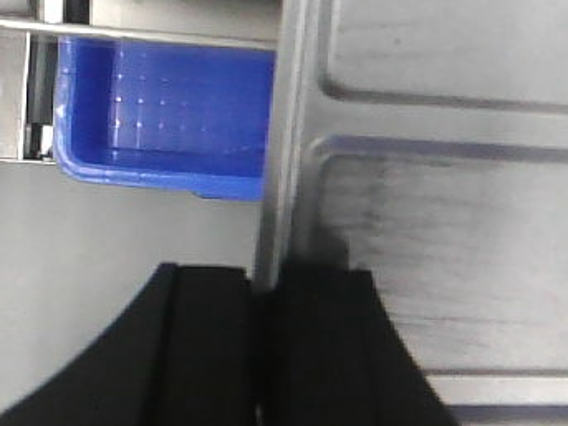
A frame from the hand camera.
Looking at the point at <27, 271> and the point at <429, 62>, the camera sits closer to the point at <429, 62>.
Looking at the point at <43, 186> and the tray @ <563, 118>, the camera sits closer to the tray @ <563, 118>.
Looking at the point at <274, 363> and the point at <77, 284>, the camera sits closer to the point at <274, 363>.
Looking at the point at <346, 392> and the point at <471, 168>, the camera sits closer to the point at <346, 392>.
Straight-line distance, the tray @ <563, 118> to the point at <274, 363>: 7.3 centimeters.
